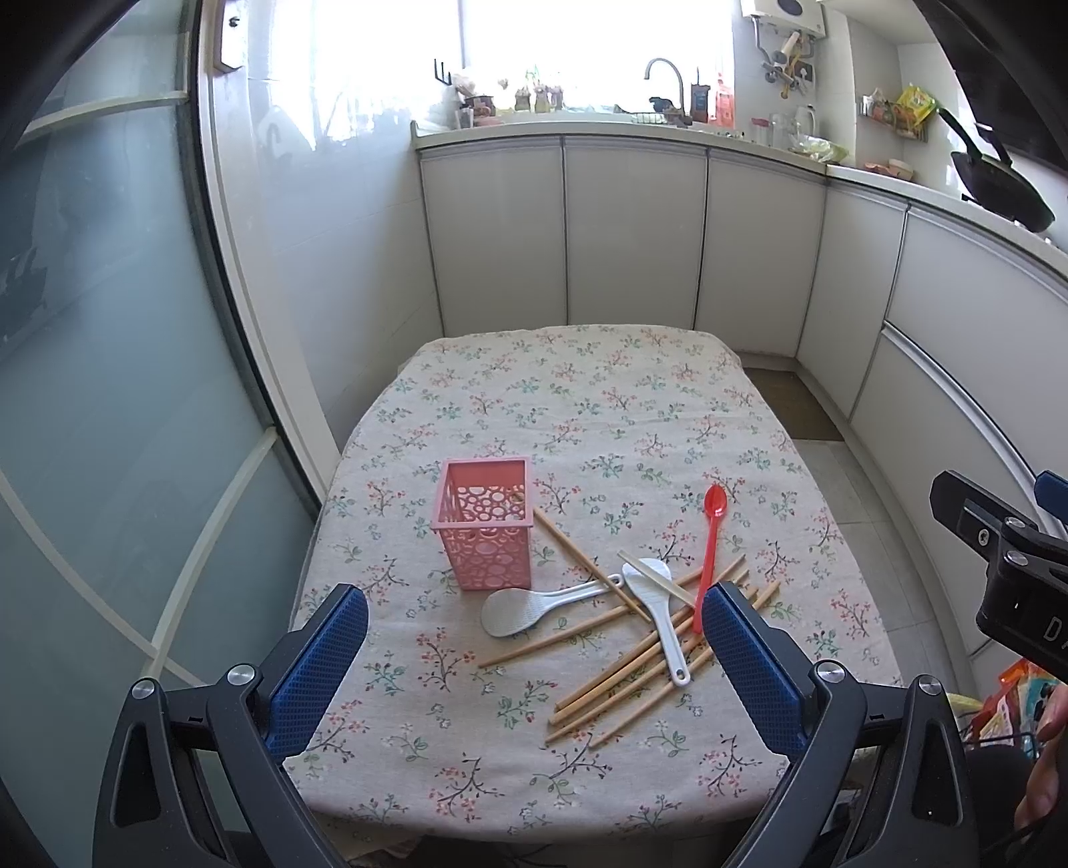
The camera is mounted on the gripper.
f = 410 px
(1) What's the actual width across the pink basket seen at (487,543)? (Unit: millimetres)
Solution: 78mm
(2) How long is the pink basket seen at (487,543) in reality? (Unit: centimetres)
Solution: 12.1cm
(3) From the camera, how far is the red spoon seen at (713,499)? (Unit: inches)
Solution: 17.1in
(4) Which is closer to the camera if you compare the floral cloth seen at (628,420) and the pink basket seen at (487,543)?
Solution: the pink basket
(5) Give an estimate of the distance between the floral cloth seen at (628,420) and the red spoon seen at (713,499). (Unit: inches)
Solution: 7.1in
